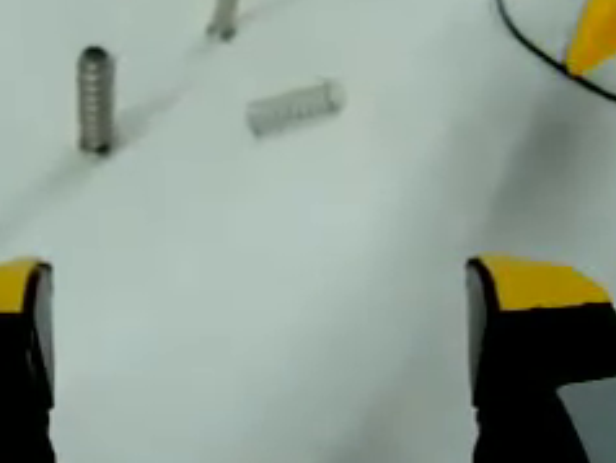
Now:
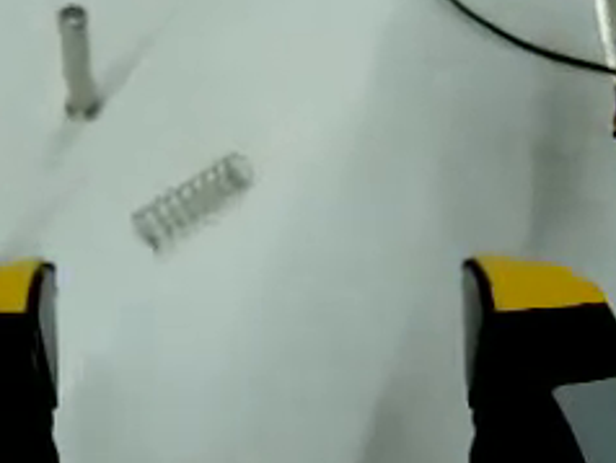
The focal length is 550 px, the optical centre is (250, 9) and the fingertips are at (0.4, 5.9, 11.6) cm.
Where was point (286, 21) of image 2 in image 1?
[382, 9]
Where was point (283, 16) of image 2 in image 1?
[381, 5]
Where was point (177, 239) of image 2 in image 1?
[275, 135]
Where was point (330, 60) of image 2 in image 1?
[410, 42]
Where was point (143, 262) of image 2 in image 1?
[246, 147]
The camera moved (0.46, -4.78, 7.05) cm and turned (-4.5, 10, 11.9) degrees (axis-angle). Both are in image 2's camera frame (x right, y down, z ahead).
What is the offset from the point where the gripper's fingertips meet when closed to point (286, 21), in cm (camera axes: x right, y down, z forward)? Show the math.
Same point in image 1: (382, 9)
Lens distortion: small
Without the rotation = (382, 9) rotated by (4.5, -10, -11.9) degrees = (277, -50)
Parallax in y = -50 - 21 = -71 px
Pixels from centre = -50 - 9 = -59 px
Depth = (focal length · move down - pixels from centre · move ahead) / parallax = (550 · (-4.78) - (-59) · 7.05) / (-71) = (-2629 - (-415.95)) / (-71) = -2213.05 / (-71) = 31.2 cm
Right of the camera = (x - centre x) · depth / focal length = (286 - 250) · 31.2 / 550 = 2.0 cm
Down from the camera = (y - centre y) · depth / focal length = (21 - 9) · 31.2 / 550 = 0.7 cm
Offset = (right, down, depth) - fingertips = (2.0, 0.7, 31.2) - (0.4, 5.9, 11.6) = (1.6, -5.2, 19.6) cm
Between the fingers? no
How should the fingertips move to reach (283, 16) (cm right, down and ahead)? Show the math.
Same point in image 1: (381, 5)
Lens distortion: small
Without the rotation = (381, 5) rotated by (4.5, -10, -11.9) degrees = (276, -54)
Parallax in y = -54 - 16 = -70 px
Pixels from centre = -54 - 9 = -63 px
Depth = (focal length · move down - pixels from centre · move ahead) / parallax = (550 · (-4.78) - (-63) · 7.05) / (-70) = (-2629 - (-444.15)) / (-70) = -2184.85 / (-70) = 31.2 cm
Right of the camera = (x - centre x) · depth / focal length = (283 - 250) · 31.2 / 550 = 1.9 cm
Down from the camera = (y - centre y) · depth / focal length = (16 - 9) · 31.2 / 550 = 0.4 cm
Offset = (right, down, depth) - fingertips = (1.9, 0.4, 31.2) - (0.4, 5.9, 11.6) = (1.5, -5.5, 19.6) cm
Between the fingers? no
